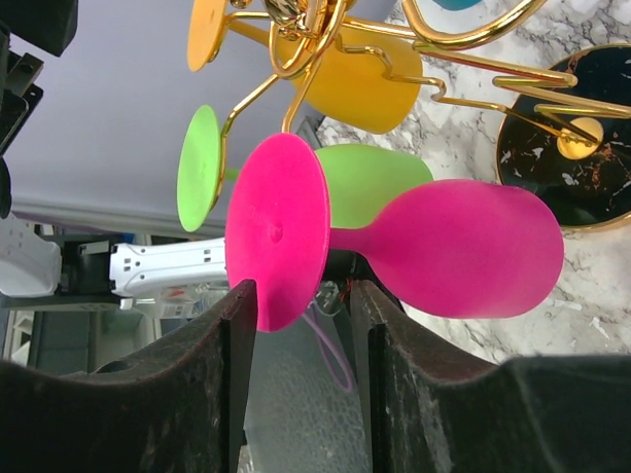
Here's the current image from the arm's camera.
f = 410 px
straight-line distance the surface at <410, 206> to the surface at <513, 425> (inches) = 6.8
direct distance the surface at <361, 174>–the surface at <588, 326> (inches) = 9.3
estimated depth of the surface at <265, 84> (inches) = 8.4
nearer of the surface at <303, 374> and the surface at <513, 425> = surface at <513, 425>
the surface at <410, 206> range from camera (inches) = 7.9
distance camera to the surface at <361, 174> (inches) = 10.8
